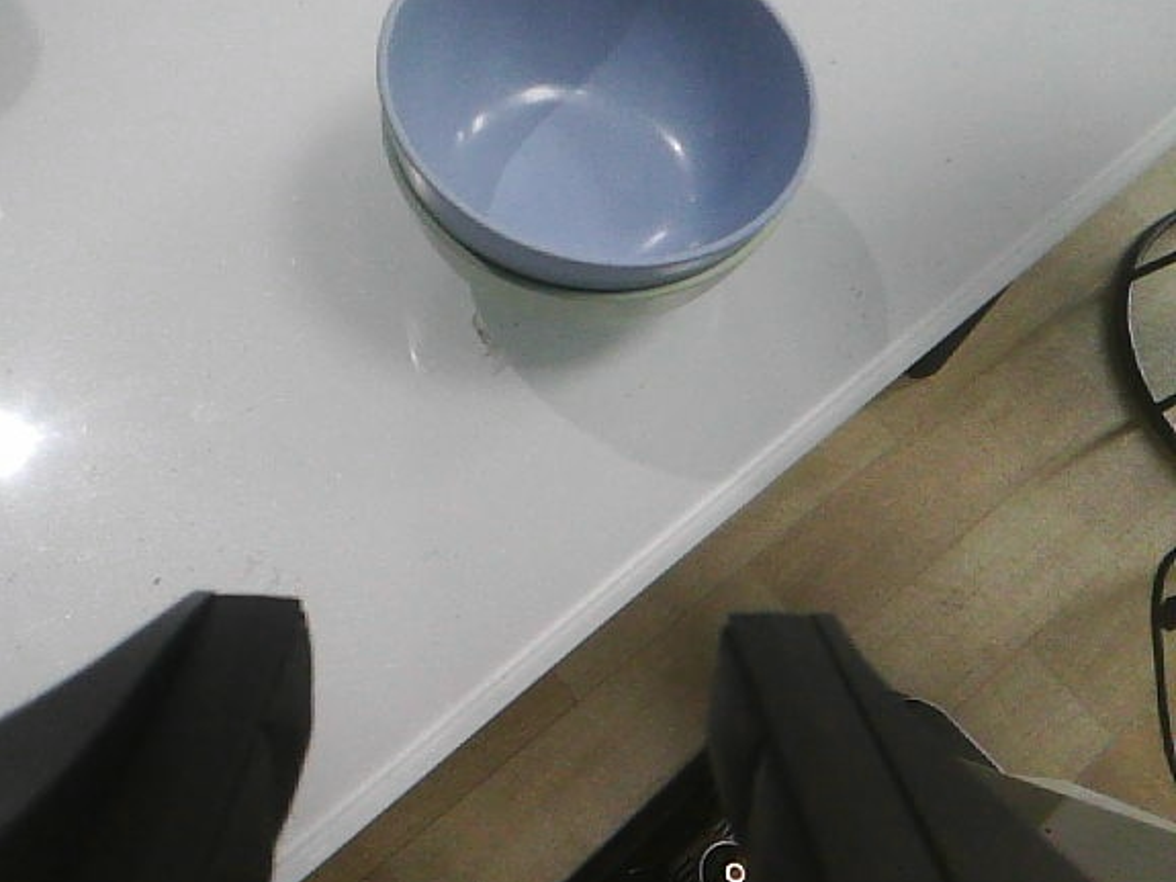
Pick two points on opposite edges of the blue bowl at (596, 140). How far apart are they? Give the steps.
Actual size ≈ 12.8 cm
Opposite edges: (393, 143), (808, 143)
Size in pixels = 808 − 393 = 415 px
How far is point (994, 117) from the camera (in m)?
0.40
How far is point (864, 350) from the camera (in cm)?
35.7
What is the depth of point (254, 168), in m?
0.37
